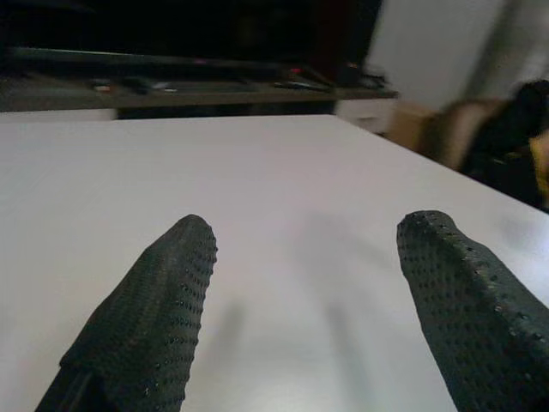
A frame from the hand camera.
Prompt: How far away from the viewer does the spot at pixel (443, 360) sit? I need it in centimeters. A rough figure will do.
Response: 7 centimeters.

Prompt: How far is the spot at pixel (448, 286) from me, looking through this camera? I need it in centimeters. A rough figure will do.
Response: The spot at pixel (448, 286) sits about 8 centimeters away.

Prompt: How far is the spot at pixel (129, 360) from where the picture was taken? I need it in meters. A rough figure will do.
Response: Depth: 0.06 meters.

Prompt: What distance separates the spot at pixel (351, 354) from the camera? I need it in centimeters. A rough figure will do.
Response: The depth is 21 centimeters.

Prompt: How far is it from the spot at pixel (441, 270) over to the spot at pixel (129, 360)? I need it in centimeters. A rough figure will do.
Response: Just about 7 centimeters.

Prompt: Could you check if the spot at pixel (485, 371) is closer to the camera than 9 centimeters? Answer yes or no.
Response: Yes

